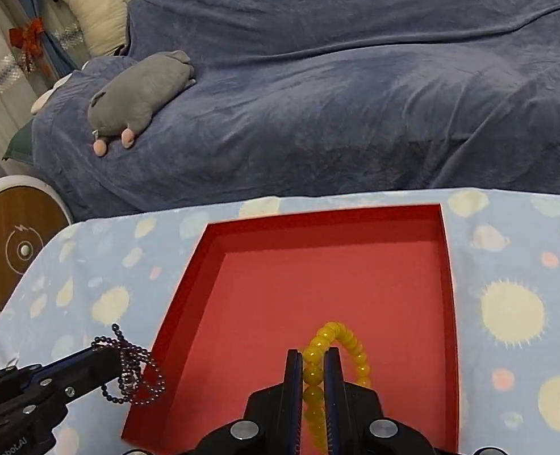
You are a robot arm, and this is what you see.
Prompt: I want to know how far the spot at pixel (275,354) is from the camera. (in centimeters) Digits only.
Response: 29.0

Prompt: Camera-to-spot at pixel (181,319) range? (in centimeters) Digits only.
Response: 31.6

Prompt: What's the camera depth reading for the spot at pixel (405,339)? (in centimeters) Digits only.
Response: 25.9

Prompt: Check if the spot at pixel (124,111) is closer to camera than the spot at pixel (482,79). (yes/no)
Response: no

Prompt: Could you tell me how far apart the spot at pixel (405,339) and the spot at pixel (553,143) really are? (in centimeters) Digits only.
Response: 66.7

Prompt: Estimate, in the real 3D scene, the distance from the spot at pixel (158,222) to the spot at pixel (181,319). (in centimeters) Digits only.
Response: 23.5

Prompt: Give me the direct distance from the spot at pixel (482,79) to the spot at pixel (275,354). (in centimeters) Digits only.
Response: 73.7

